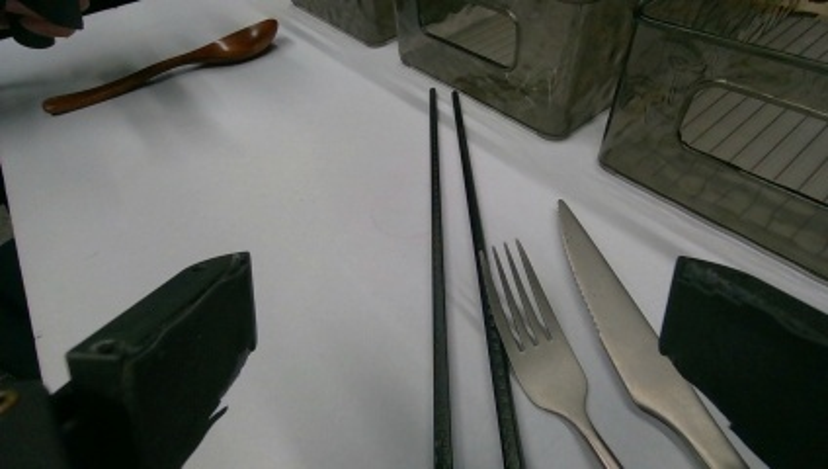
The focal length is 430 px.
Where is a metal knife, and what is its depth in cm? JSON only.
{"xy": [659, 389], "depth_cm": 14.2}
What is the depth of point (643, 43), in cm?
17.4
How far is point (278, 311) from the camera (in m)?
0.181
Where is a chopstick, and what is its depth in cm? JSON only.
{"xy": [498, 362], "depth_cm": 15.4}
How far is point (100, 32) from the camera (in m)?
0.422
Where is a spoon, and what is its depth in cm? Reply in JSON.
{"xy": [239, 45], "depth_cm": 33.8}
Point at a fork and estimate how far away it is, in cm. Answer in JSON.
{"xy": [547, 368], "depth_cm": 15.1}
